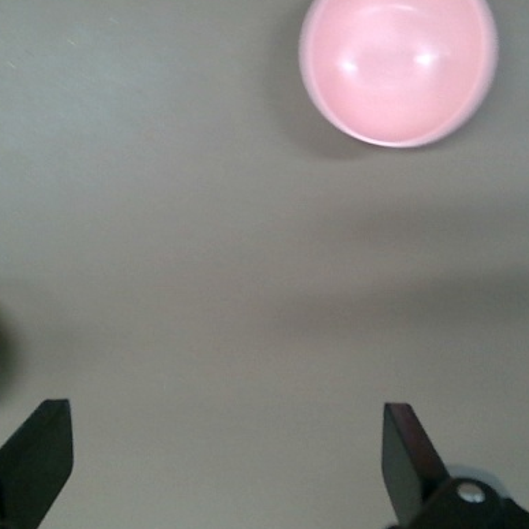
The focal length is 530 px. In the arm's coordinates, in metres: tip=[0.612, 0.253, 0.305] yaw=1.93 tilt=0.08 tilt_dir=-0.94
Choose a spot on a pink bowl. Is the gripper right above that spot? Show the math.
Pink bowl: at (398, 52)
Spot straight below the gripper: (279, 242)
Error right in the picture ≈ 0.098 m
Error up in the picture ≈ 0.156 m
Picture right, in the arm's axes = (cos(yaw), sin(yaw)) = (cos(1.93), sin(1.93)) = (-0.352, 0.936)
Picture up, in the arm's axes = (-sin(yaw), cos(yaw)) = (-0.936, -0.352)
Move = error right * picture right + error up * picture up = 0.098 * (-0.352, 0.936) + 0.156 * (-0.936, -0.352) = (-0.181, 0.037) m
Goal = tip + move = (0.612, 0.253) + (-0.181, 0.037) = (0.431, 0.290) m
Length of the move = sqrt((-0.181)^2 + 0.037^2) = 0.185 m
Lined up (within 0.02 m)? 0.185 >= 0.02, so no
